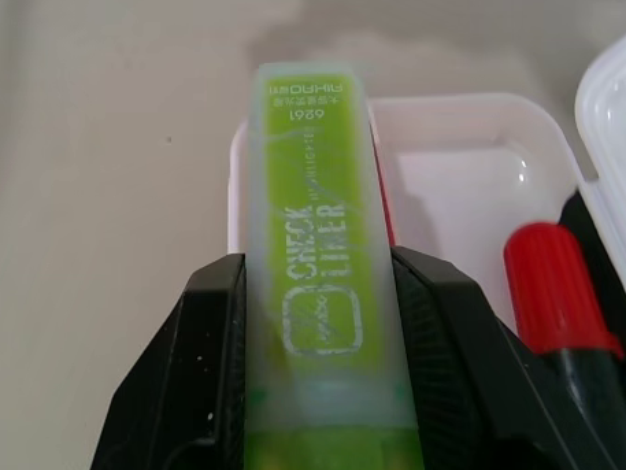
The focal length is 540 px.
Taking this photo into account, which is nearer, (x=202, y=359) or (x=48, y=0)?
(x=202, y=359)

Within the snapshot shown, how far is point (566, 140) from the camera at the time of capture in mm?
172

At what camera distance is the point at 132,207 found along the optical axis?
15.5 centimetres

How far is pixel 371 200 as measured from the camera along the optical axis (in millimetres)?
100

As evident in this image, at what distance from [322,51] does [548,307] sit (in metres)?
0.111

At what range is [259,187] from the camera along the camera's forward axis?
0.333ft

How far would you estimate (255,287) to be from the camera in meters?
0.089

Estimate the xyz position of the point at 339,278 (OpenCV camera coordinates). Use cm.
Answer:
(0.4, 0.7, 8.9)

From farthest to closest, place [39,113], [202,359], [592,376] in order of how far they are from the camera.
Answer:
[39,113], [592,376], [202,359]

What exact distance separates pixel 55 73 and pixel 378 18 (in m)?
0.119

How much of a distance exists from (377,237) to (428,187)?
0.240ft

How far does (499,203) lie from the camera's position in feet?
0.532

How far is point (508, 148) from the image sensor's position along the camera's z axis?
0.560 ft

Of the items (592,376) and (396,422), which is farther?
(592,376)

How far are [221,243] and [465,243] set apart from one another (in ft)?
0.224

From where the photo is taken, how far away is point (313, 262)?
0.298ft

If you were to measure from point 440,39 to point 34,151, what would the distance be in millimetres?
144

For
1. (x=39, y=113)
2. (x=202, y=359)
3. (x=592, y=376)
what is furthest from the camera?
(x=39, y=113)

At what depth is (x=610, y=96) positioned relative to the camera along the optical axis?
14.9cm

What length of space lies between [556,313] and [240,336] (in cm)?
8.6

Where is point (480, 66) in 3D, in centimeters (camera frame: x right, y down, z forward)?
(5.7, -5.8, 18.8)

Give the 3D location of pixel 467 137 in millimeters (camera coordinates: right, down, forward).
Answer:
(48, -30, 170)

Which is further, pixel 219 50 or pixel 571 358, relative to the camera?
pixel 219 50
